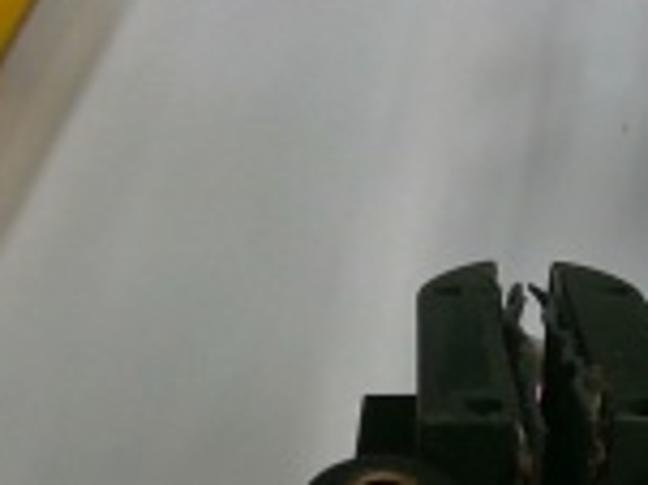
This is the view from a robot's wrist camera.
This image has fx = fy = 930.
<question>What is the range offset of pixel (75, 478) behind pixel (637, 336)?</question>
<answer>0.150 m.</answer>
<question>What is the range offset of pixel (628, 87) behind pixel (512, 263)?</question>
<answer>0.042 m.</answer>
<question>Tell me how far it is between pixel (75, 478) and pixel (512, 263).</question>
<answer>0.135 m.</answer>
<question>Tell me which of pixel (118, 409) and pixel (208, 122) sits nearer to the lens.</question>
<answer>Pixel (118, 409).</answer>
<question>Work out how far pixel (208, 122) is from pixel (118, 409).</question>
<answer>0.103 m.</answer>
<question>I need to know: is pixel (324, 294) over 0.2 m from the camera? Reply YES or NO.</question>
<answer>YES.</answer>
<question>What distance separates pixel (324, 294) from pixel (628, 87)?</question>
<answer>0.135 m.</answer>
